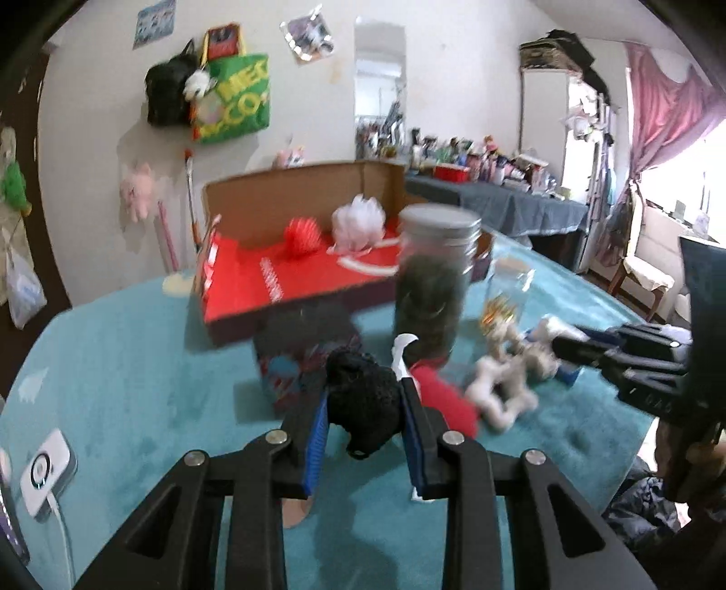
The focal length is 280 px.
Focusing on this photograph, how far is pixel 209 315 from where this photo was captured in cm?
23.0

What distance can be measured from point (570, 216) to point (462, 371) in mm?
1544

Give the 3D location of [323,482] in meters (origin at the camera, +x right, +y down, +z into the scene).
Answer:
(-0.025, 0.104, 0.149)

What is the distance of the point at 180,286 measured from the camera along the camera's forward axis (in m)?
0.367

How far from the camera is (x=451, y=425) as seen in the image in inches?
6.14

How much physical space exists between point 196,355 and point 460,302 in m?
0.251

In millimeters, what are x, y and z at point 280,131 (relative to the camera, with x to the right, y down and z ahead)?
(-389, -852, 1048)

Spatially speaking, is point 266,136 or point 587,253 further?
point 587,253

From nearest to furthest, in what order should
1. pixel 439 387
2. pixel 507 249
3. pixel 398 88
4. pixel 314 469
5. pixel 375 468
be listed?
pixel 314 469 → pixel 375 468 → pixel 439 387 → pixel 507 249 → pixel 398 88

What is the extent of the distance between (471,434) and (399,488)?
0.182 ft

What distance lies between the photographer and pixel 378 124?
1.216 metres

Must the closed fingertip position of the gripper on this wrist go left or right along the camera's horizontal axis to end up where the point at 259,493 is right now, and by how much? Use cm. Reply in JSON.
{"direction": "left", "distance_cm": 2.5}

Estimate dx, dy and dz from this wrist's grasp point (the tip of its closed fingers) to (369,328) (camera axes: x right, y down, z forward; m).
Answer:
(0.006, -0.021, 0.150)

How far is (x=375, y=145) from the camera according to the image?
4.155 feet

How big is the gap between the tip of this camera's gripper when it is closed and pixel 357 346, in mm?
50

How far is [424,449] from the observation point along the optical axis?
0.075 metres

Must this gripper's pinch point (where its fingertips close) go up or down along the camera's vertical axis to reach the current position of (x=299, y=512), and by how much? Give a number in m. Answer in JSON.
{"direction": "down", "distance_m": 0.079}

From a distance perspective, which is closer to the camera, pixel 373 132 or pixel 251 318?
pixel 251 318

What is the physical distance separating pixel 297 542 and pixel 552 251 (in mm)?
1927

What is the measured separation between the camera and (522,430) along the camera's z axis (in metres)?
0.173

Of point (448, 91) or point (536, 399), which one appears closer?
point (536, 399)

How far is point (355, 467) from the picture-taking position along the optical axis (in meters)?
0.159

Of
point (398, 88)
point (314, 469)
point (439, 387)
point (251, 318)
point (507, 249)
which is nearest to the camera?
point (314, 469)

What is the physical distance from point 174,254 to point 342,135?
100.2 cm

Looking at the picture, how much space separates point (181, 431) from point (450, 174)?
4.209 ft

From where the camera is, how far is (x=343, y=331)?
172mm

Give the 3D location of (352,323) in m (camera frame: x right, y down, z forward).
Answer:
(-0.007, 0.006, 0.178)
